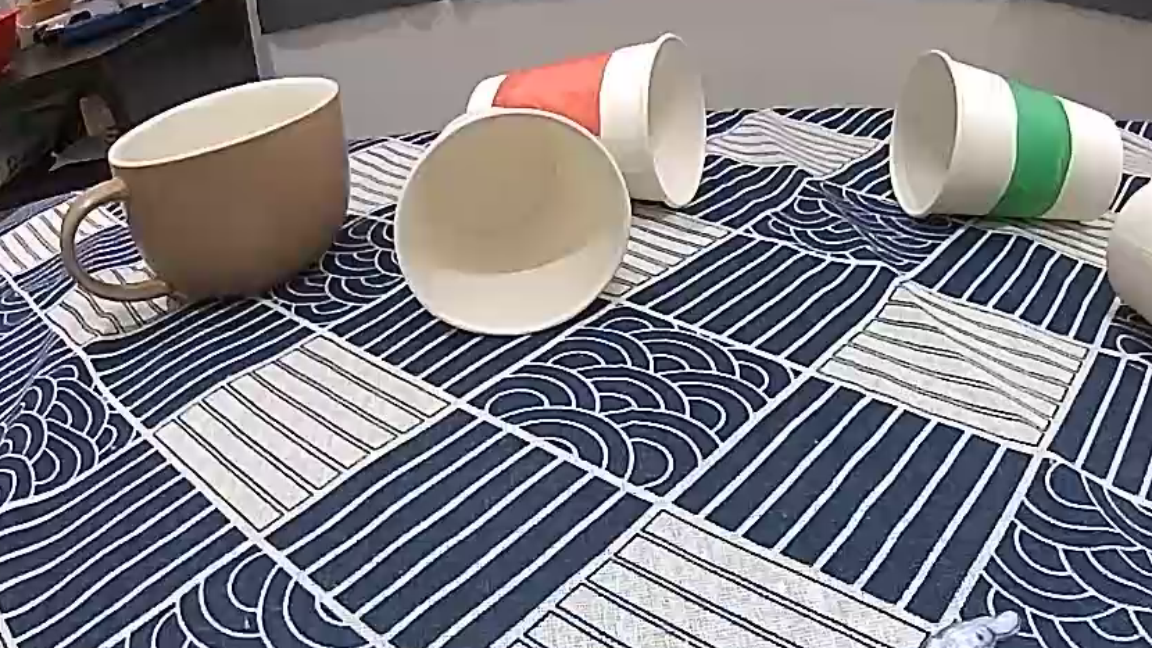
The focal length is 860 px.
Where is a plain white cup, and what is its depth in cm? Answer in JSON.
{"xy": [508, 222], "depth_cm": 27.5}
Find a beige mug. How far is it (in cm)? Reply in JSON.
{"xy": [231, 185], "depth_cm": 26.4}
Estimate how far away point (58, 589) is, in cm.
18.3
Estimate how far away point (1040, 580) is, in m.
0.194
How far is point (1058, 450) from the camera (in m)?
0.233
